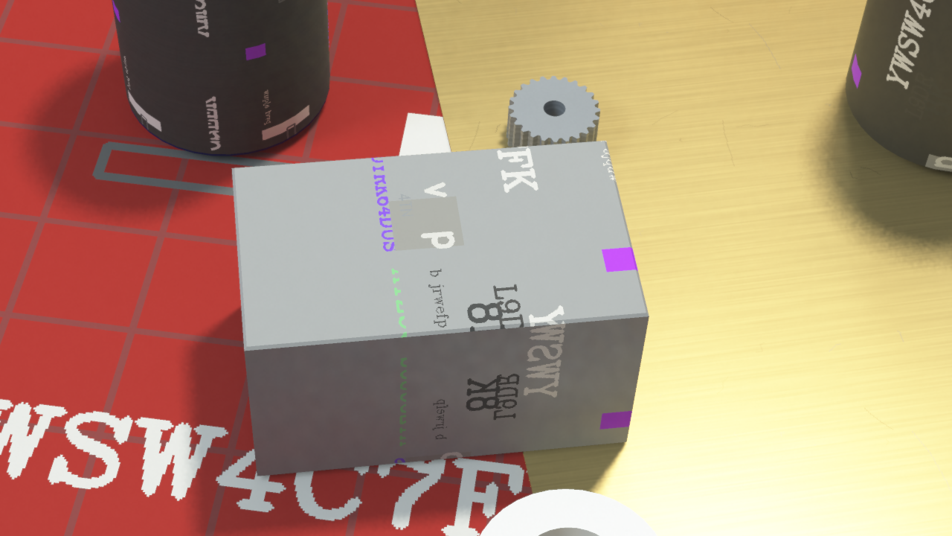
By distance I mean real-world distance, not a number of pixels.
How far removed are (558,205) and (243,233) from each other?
3.73 inches

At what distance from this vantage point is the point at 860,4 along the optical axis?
0.71 m

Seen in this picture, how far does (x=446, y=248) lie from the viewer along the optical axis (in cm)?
54.2

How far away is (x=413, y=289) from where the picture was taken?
20.93 inches

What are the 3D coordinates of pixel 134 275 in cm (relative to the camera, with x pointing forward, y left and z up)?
(61.7, 11.5, -0.2)

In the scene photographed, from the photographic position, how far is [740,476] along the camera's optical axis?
574 millimetres

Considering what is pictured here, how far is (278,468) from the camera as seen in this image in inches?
22.24

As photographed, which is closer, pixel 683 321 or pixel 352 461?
pixel 352 461

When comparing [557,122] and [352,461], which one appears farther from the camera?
[557,122]

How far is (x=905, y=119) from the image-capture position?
64.2 cm

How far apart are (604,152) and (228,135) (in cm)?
14.5

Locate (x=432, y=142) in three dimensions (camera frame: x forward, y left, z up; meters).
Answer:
(0.661, 0.016, 0.045)

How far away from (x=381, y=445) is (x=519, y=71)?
0.18m

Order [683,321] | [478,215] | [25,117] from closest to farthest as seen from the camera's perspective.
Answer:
1. [478,215]
2. [683,321]
3. [25,117]

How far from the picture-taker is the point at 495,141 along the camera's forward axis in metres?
0.66

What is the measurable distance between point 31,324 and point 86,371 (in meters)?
0.03

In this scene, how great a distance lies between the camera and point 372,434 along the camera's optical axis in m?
0.56
